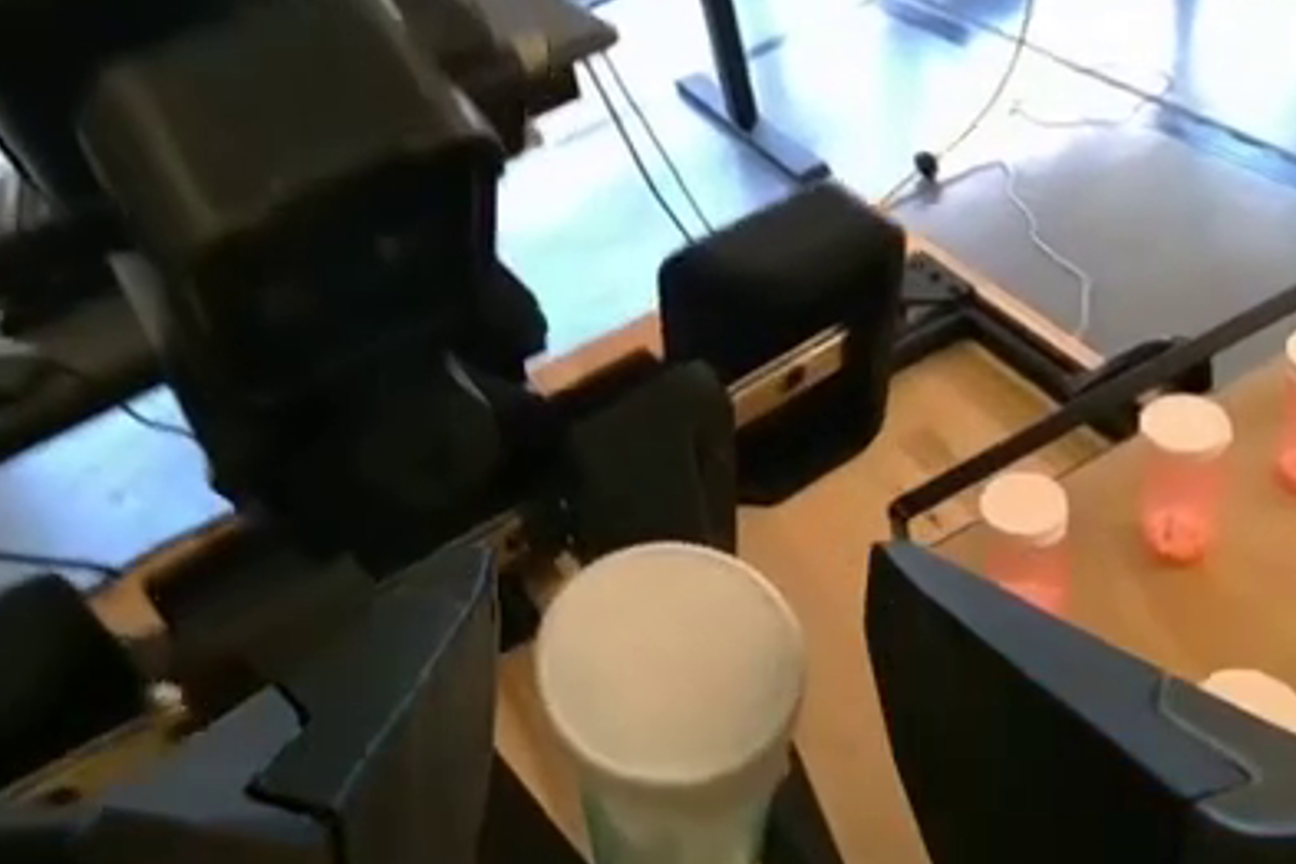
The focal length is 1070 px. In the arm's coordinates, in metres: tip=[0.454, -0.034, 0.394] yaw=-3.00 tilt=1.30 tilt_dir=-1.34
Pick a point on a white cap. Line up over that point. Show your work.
White cap: at (1020, 499)
Where the gripper would land: (702, 585)
Gap right in the image ≈ 0.074 m
Gap up in the image ≈ 0.180 m
Image right, in the arm's axes = (cos(yaw), sin(yaw)) = (cos(-3.00), sin(-3.00)) = (-0.990, -0.141)
Image up, in the arm's axes = (-sin(yaw), cos(yaw)) = (0.141, -0.990)
Move = gap right × image right + gap up × image up = 0.074 × (-0.990, -0.141) + 0.180 × (0.141, -0.990) = (-0.048, -0.189) m
Goal = tip + move = (0.454, -0.034) + (-0.048, -0.189) = (0.406, -0.223) m
Distance to move = √((-0.048)² + (-0.189)²) = 0.195 m
Lined up before moving (within 0.02 m)? 0.195 ≥ 0.02, so no
